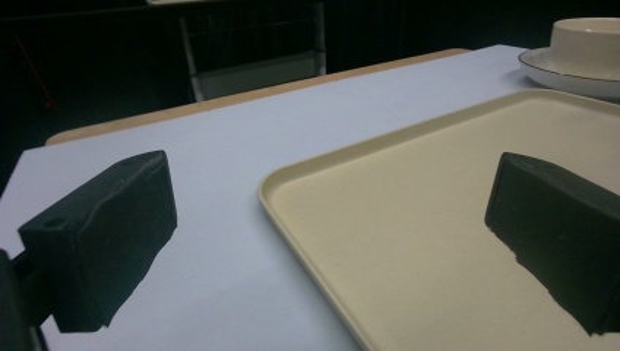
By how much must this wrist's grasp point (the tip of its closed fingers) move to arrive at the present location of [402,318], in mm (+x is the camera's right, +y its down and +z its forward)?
(42, 77, 53)

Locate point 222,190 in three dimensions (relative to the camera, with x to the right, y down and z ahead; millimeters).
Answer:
(-73, 13, 265)

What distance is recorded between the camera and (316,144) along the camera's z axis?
32.5cm

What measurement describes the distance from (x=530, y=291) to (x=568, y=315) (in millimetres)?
18

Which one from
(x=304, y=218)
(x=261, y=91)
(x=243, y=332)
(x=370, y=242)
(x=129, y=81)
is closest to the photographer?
(x=243, y=332)

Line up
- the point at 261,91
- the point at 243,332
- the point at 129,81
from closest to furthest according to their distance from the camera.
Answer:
the point at 243,332 < the point at 261,91 < the point at 129,81

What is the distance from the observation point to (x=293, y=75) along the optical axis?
5.473ft

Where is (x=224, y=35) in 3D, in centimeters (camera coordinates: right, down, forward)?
(-41.3, -67.4, 152.2)

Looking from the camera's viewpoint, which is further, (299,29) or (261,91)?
(299,29)

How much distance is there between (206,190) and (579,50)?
1.611 feet

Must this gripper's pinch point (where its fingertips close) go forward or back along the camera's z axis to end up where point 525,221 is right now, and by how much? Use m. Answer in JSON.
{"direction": "back", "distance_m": 0.033}

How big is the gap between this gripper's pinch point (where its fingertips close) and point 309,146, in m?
0.214

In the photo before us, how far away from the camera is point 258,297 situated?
0.584 feet

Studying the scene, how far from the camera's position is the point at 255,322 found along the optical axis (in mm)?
165

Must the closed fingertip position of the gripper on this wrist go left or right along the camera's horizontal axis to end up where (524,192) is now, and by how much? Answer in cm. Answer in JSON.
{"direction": "right", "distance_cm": 4.6}

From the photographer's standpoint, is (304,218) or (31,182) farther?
(31,182)

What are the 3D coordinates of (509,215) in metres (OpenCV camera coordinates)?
(0.050, 0.010, 0.080)

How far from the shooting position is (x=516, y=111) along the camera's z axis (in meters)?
0.357

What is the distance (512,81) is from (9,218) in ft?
1.936

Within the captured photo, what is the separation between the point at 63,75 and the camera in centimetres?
144.1

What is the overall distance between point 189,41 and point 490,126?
59.08 inches

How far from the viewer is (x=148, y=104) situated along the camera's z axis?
1.592m

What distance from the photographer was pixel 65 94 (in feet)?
4.825

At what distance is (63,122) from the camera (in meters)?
1.510

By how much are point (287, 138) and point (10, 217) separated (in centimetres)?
24.1

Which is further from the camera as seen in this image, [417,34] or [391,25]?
[391,25]

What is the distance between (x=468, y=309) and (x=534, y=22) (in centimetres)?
119.0
